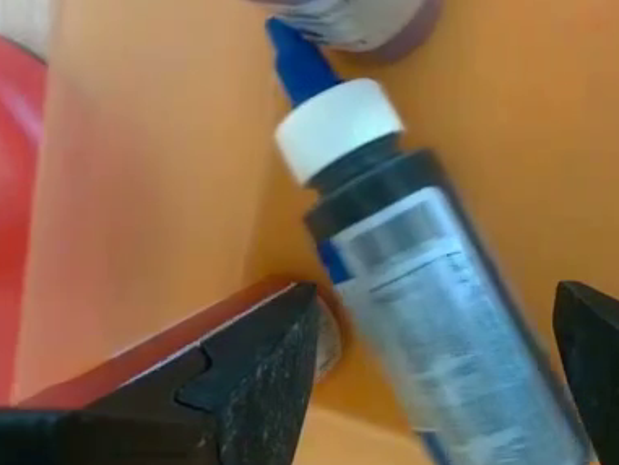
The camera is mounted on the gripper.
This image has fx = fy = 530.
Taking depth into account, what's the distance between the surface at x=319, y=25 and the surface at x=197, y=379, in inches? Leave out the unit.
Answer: 2.5
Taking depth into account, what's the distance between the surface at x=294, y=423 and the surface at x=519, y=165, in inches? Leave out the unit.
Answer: 3.1
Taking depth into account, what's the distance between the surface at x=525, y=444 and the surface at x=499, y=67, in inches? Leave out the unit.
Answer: 3.3
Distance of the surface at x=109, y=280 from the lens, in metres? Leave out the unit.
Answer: 0.160
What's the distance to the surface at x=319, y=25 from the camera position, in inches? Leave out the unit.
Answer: 3.7
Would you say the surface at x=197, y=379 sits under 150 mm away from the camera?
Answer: yes
